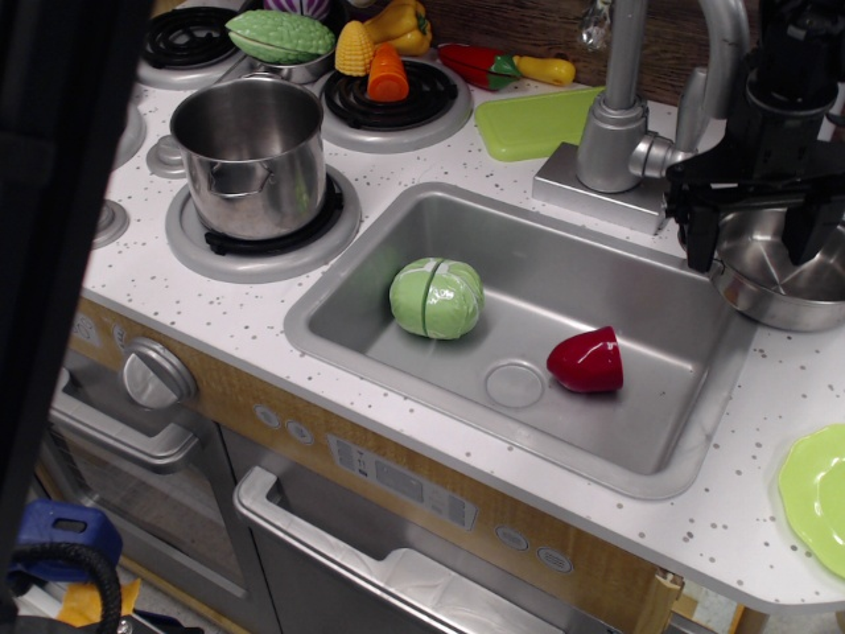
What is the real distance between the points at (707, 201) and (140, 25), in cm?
33.9
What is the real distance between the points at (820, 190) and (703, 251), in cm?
6.5
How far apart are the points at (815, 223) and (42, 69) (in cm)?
39.4
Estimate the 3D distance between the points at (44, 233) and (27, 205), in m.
0.007
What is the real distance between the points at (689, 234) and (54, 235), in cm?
34.9
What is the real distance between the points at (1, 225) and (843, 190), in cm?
39.8
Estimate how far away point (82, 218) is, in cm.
15.0
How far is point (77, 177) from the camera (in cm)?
14.5
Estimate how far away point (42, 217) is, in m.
0.144
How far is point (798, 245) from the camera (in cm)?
44.1
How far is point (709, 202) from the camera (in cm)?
41.5
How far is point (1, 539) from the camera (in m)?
0.175
